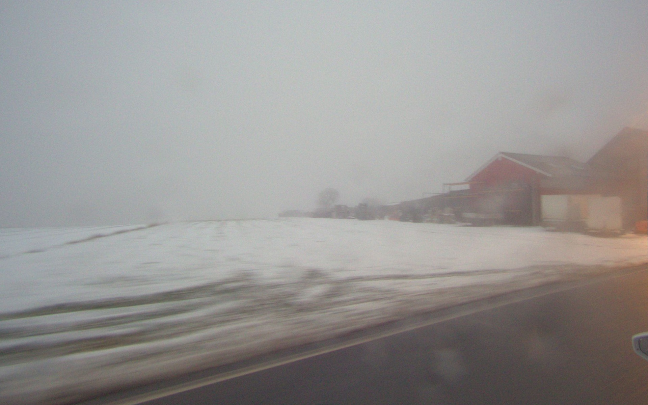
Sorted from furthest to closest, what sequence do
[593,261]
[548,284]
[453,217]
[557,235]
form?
[453,217] > [557,235] > [593,261] > [548,284]

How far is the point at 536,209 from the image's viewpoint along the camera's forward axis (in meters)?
30.6

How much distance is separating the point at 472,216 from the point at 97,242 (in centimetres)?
2896

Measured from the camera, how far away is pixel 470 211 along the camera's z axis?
31.3 metres

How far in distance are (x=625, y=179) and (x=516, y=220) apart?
777 inches

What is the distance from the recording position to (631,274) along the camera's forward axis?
305 inches

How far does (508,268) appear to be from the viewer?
8.32 meters

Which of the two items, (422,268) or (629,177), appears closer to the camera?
(422,268)

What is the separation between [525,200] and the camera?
31601mm

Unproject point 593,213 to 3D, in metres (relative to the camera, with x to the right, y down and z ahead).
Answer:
(16.88, 0.52, 21.00)

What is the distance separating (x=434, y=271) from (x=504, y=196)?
99.3 feet

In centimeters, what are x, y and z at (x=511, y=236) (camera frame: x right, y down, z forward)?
(994, 163, 1790)

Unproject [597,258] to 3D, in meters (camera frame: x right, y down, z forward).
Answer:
(8.27, 1.56, 10.15)

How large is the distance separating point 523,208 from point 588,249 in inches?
844

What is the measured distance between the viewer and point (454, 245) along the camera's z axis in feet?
42.3

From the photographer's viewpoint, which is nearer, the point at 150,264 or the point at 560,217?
the point at 150,264

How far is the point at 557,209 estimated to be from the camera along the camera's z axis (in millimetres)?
23907

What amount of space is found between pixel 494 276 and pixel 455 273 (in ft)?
2.99

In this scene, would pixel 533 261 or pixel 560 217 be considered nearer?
pixel 533 261

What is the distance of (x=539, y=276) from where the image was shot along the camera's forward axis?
7.13 m

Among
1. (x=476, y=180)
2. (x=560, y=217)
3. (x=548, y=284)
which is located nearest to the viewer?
(x=548, y=284)

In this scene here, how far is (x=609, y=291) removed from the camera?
6.12 metres

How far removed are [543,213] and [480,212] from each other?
607cm
